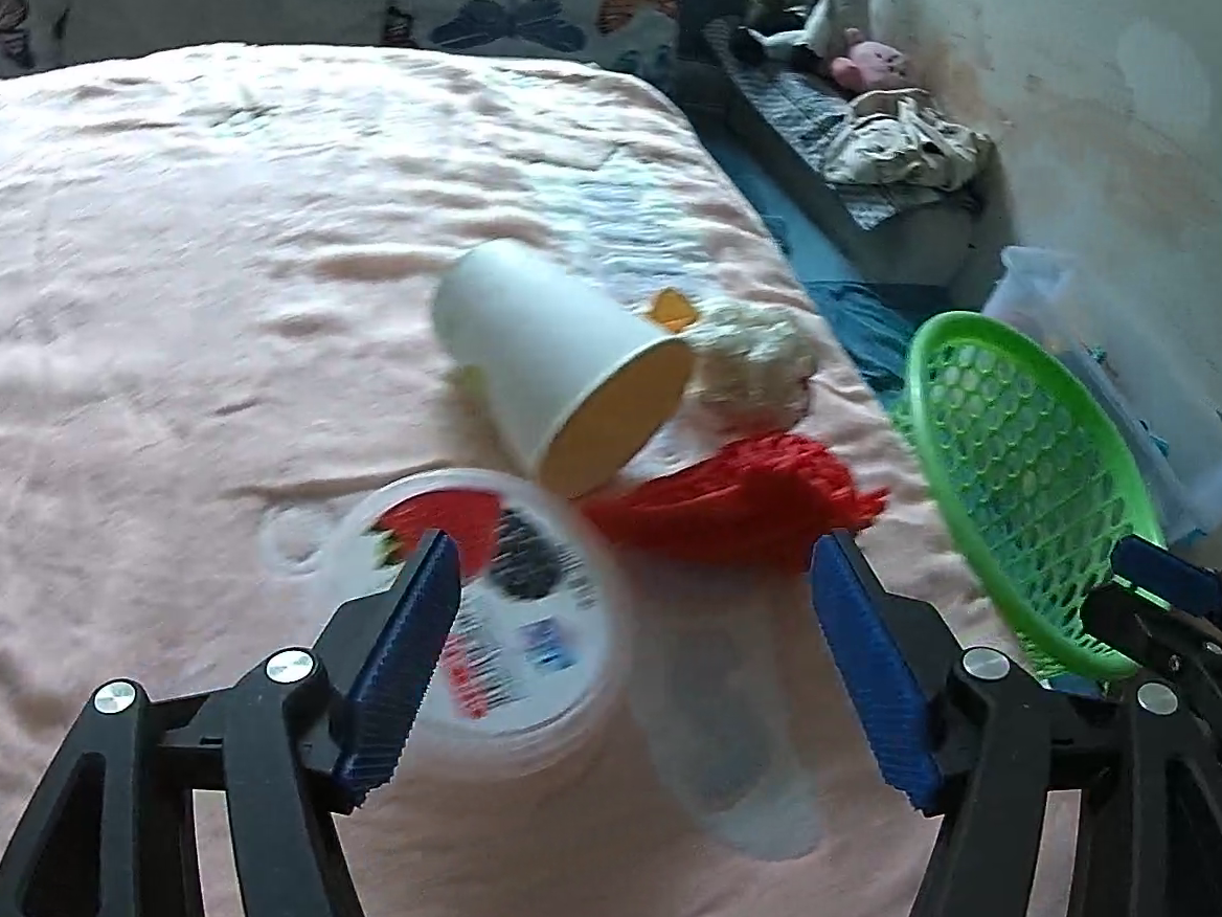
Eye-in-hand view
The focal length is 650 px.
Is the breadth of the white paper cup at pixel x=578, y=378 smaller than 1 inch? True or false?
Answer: False.
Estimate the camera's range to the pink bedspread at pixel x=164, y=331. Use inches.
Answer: Measured from the camera, the pink bedspread at pixel x=164, y=331 is 8.7 inches away.
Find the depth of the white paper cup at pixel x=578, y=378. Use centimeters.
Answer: The camera sees the white paper cup at pixel x=578, y=378 at a depth of 19.7 centimeters.
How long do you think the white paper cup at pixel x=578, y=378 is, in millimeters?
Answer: The actual length of the white paper cup at pixel x=578, y=378 is close to 95 millimeters.
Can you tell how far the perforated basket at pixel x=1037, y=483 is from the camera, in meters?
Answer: The perforated basket at pixel x=1037, y=483 appears at a camera distance of 0.457 meters.
